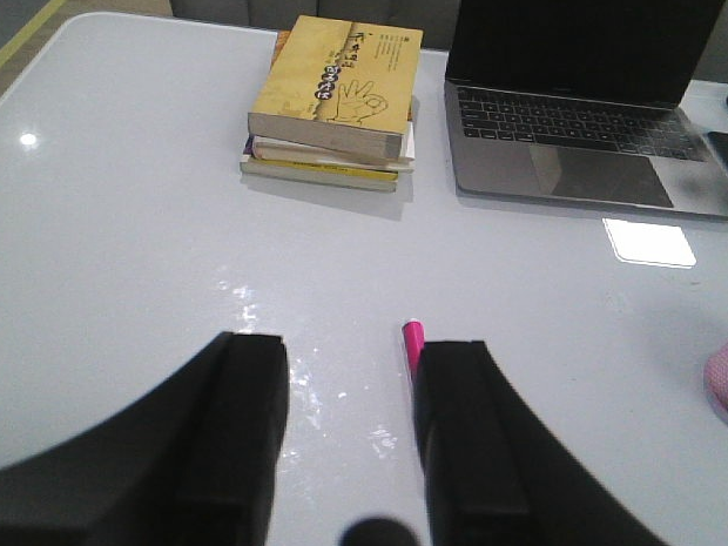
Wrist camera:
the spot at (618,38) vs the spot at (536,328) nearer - the spot at (536,328)
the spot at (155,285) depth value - 456 mm
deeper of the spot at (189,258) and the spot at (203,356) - the spot at (189,258)
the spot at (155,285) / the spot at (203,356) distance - 382 mm
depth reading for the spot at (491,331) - 465 mm
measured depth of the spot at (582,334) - 473 mm
